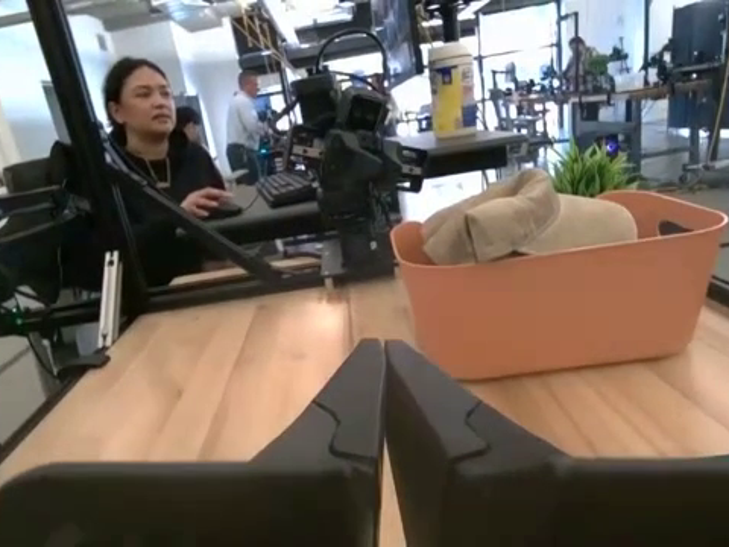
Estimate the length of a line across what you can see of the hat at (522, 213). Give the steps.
Physical size ~ 17.3 cm
Endpoints: (422, 228), (609, 201)
Size in pixels = sqrt((609 - 422)**2 + (228 - 201)**2) = 189 px
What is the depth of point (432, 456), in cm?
7.0
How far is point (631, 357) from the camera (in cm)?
43.3
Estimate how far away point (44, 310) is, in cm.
82.5
